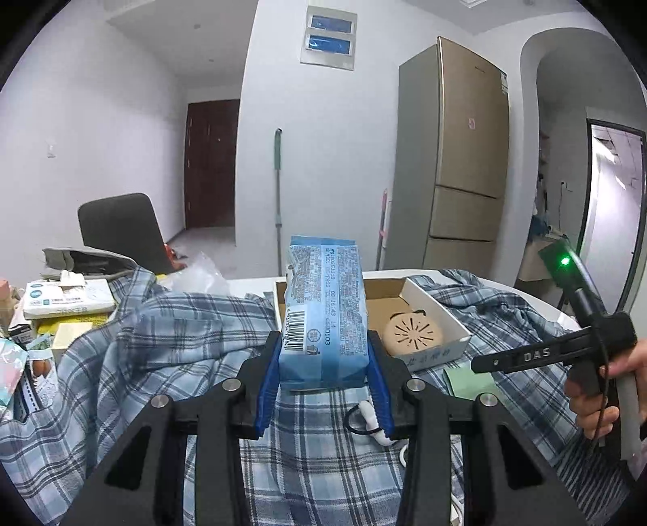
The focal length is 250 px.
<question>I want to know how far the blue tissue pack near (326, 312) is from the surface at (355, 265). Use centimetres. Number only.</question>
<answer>3.6</answer>
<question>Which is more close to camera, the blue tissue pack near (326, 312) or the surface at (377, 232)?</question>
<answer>blue tissue pack near (326, 312)</answer>
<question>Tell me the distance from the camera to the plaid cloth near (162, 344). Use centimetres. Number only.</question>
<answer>22.4</answer>
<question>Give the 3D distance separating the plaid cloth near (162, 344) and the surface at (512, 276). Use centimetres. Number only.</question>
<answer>199.0</answer>
